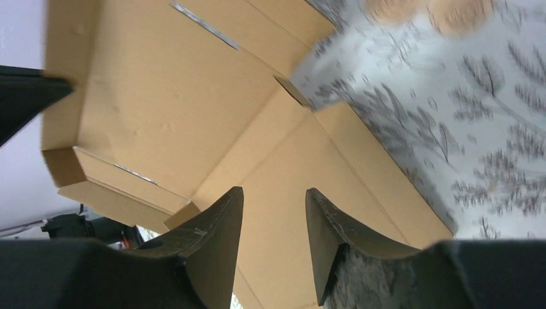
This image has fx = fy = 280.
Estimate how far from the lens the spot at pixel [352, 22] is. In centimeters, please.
About 19.4 cm.
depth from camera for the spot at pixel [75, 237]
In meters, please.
It's about 0.529 m away.
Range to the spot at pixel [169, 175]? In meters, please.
Depth: 0.299 m.
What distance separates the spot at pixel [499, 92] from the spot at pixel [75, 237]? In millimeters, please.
approx 660 mm
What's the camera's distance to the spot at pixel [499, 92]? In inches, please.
About 5.7 in from the camera.
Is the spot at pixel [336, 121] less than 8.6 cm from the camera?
Nope.
